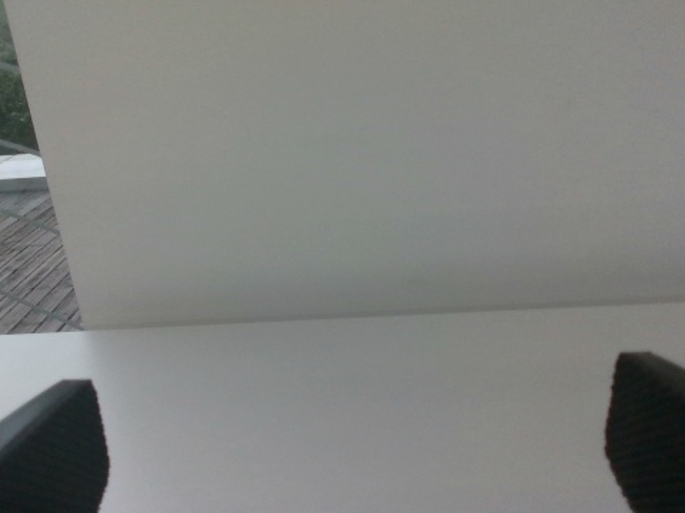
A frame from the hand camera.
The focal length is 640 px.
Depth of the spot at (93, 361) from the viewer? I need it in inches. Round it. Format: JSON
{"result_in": 22}

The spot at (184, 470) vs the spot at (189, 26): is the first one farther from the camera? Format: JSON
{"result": false}

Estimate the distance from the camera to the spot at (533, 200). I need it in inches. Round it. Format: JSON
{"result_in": 24}

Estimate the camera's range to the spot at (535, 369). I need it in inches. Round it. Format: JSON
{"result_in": 20}

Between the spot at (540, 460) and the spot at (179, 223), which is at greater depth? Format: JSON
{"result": "spot at (179, 223)"}

